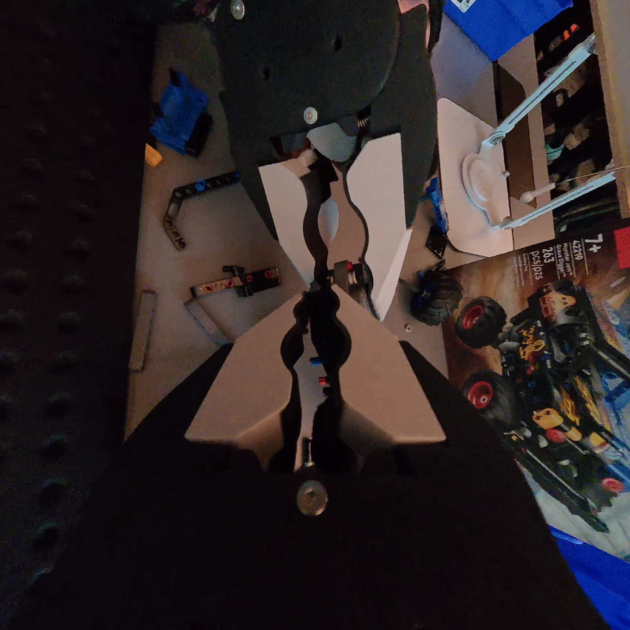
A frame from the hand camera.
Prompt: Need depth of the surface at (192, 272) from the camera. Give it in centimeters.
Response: approximately 20.1 centimeters

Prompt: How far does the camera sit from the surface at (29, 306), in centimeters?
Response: approximately 14.1 centimeters

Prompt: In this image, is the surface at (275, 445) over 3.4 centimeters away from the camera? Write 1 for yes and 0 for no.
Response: 1

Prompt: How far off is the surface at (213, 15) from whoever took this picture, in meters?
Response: approximately 0.188 meters

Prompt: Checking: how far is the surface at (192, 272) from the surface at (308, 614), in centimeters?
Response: approximately 20.2 centimeters

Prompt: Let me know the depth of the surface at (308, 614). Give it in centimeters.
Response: approximately 3.7 centimeters

